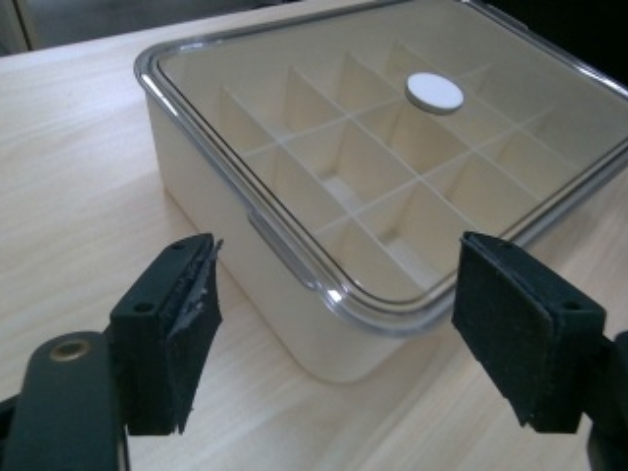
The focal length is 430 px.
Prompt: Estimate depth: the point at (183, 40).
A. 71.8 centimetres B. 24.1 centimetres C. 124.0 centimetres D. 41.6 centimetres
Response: B

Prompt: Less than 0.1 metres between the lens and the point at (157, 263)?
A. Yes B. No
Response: A

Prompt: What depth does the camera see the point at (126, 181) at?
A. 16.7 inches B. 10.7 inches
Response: B

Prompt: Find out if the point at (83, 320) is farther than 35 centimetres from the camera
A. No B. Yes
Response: A

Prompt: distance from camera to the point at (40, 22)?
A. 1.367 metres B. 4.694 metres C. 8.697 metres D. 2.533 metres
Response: A

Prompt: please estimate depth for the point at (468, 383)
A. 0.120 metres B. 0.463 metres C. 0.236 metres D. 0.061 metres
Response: C

